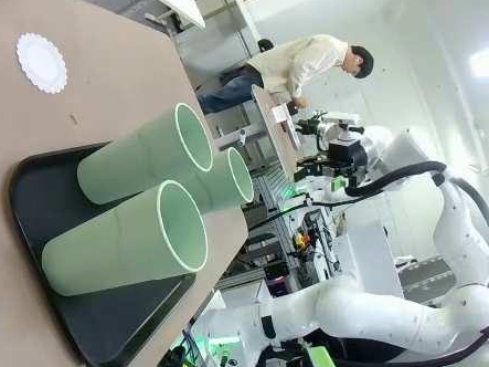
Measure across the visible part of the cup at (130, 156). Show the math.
Physical span ≈ 16.4 cm
Edge pixels: (77, 174), (205, 133)
Span in pixels = √((205 - 77)² + (174 - 133)²) = 134 px
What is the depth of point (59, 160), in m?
0.441
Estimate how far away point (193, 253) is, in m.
0.373
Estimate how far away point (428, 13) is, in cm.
329.4
